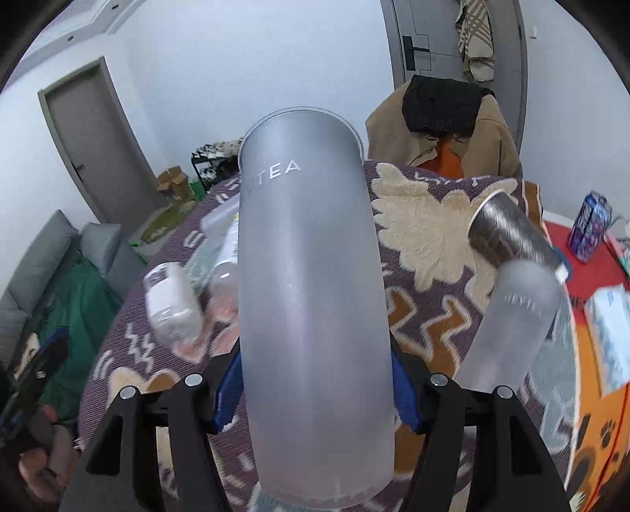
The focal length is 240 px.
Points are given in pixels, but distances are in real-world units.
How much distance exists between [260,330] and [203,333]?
234 mm

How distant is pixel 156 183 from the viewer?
2.225 m

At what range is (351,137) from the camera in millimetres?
126

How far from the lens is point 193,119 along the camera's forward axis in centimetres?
162.7

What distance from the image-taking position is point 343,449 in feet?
0.219

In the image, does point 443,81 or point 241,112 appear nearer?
point 443,81

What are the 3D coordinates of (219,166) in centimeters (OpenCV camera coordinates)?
(-80.5, -87.2, 179.6)

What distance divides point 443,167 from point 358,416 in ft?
2.885

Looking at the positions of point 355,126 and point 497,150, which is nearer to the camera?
point 497,150

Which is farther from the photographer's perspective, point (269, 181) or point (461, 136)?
point (461, 136)

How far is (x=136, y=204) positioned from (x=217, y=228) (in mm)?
2639

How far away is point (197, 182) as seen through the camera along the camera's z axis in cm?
197.2

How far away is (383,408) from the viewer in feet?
0.254

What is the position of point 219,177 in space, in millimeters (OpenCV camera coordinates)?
(-834, -800, 1881)

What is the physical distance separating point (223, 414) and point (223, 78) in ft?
6.682

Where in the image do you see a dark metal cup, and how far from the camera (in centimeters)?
(508, 236), 20.7 centimeters

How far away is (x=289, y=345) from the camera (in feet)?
0.261

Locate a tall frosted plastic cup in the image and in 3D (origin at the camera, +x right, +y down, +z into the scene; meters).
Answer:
[310,299], at (-0.001, 0.010, 0.084)

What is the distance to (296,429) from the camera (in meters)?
0.070
